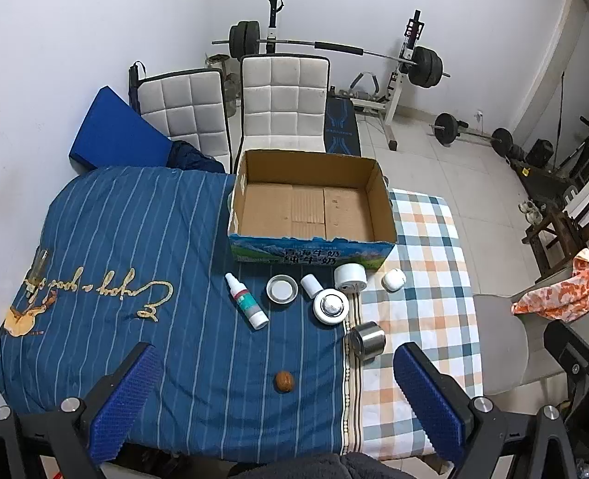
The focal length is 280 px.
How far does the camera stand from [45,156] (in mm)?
540

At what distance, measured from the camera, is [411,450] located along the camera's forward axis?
415 mm

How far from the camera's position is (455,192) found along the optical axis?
1.896 m

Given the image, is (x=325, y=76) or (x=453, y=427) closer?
(x=453, y=427)

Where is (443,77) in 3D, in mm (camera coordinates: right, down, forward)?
(1336, -1450, 1970)

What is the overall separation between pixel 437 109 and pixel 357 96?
82.6 centimetres

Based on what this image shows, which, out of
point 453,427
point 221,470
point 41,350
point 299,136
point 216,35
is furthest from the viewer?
point 216,35

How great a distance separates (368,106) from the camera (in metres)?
2.172

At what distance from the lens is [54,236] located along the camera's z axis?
0.556 meters

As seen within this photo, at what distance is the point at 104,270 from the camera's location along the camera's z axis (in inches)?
22.02

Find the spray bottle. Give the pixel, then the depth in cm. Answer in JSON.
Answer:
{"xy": [247, 301], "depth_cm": 54.2}

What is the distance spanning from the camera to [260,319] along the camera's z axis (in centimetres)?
52.6

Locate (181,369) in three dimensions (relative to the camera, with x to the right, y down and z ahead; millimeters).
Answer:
(-215, 248, 472)

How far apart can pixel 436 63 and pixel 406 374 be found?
213.7cm

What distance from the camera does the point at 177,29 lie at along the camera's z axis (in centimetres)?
116.2

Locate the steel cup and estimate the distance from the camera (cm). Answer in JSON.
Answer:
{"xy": [367, 341], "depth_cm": 48.0}

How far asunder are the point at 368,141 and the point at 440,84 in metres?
0.981

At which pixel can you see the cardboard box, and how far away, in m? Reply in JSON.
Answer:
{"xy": [311, 250], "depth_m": 0.560}

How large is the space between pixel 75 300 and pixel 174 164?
726 mm

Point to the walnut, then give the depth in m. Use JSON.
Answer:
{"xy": [285, 381], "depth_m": 0.465}

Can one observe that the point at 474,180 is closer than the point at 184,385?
No
